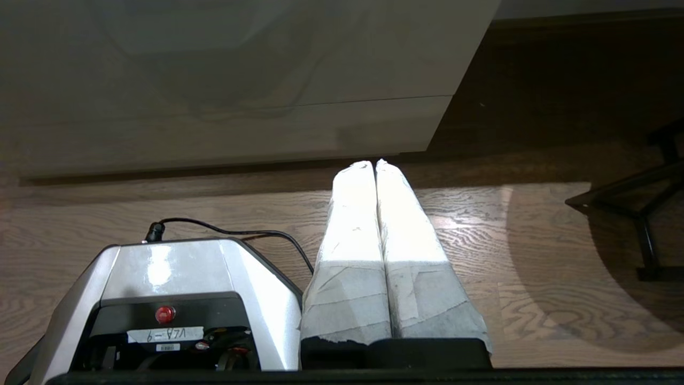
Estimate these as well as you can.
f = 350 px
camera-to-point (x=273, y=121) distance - 24.9 inches
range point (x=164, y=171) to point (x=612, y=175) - 45.3 inches
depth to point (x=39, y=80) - 20.1 inches
